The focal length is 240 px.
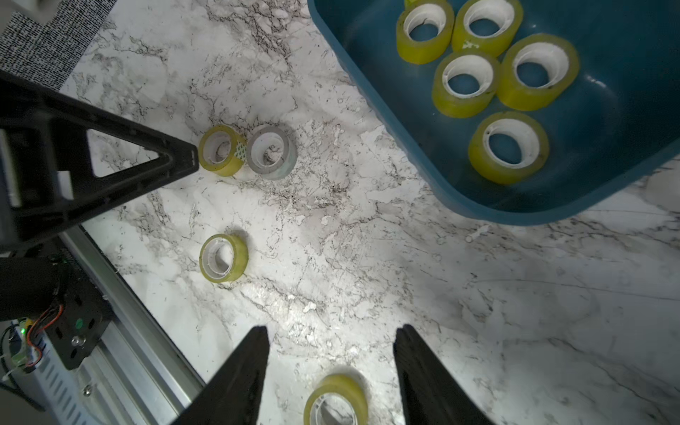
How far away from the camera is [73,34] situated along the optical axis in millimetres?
390

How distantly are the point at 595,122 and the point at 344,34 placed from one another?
0.219 metres

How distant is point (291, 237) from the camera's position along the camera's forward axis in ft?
0.744

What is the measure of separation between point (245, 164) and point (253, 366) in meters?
0.212

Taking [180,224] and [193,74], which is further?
[193,74]

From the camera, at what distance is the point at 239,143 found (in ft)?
0.813

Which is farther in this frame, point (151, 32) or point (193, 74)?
point (151, 32)

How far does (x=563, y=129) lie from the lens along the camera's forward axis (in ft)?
0.588

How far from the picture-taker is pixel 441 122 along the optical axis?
0.206 m

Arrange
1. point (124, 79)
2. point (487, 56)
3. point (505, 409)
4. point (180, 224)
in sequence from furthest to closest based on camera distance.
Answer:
point (124, 79) → point (180, 224) → point (487, 56) → point (505, 409)

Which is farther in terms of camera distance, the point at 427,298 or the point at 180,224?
the point at 180,224

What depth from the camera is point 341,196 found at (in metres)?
0.221

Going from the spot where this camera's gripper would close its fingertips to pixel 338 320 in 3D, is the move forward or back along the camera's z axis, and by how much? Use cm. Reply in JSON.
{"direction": "forward", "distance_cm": 10.5}

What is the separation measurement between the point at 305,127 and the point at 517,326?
236 millimetres

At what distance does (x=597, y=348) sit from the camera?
0.154 metres

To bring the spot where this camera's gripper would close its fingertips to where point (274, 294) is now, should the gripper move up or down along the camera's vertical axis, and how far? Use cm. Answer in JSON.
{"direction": "down", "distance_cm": 2.4}

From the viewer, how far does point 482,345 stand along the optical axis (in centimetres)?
17.1

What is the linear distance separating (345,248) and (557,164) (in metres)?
0.172

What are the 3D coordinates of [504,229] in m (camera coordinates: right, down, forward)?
(0.131, 0.015, 0.181)

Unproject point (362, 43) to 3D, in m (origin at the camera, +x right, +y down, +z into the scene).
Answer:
(0.031, -0.155, 0.241)

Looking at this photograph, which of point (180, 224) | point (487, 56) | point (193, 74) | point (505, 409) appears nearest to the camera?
point (505, 409)

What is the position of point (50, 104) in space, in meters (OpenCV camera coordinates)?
(-0.126, -0.043, 0.106)

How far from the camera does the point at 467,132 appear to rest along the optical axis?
0.651ft

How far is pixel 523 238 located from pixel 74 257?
0.481m

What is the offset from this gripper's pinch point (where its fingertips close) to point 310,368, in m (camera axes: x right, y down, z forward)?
(-0.019, 0.074, 0.104)

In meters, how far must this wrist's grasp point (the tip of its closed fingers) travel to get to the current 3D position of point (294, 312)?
0.127

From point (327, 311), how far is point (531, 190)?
0.598 feet
